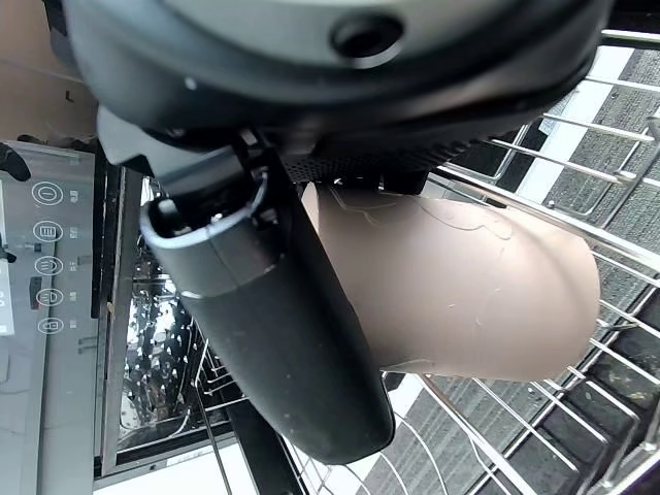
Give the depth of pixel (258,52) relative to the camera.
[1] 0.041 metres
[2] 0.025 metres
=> 1
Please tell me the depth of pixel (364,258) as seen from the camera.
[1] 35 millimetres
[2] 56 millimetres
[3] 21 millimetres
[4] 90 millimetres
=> 4
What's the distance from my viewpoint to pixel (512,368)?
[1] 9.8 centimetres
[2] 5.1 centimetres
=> 1
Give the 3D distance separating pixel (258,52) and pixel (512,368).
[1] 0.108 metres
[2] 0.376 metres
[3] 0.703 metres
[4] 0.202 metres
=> 1
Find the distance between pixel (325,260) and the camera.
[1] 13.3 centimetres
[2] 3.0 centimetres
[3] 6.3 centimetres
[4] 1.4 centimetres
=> 3
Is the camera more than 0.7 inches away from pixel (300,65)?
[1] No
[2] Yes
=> 2
